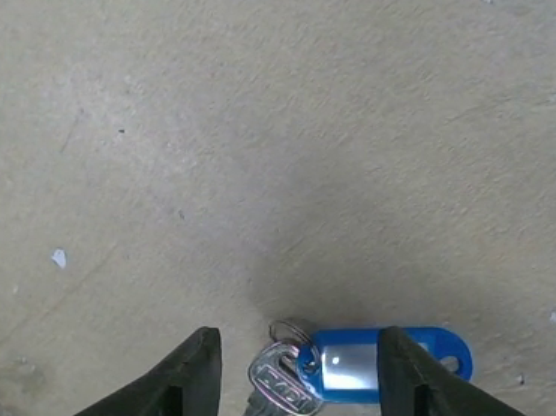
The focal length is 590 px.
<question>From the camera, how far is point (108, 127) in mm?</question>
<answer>About 170 millimetres.</answer>
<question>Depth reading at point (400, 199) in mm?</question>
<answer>About 153 millimetres.</answer>
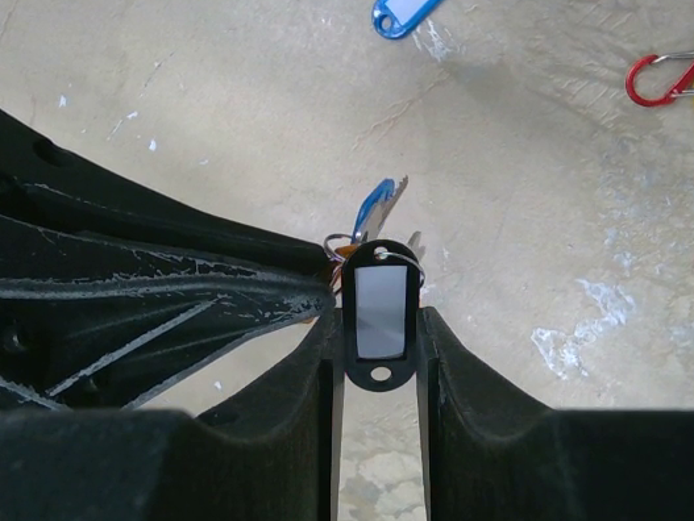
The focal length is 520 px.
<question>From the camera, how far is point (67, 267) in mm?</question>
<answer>About 117 millimetres.</answer>
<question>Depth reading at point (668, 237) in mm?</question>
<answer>About 238 millimetres.</answer>
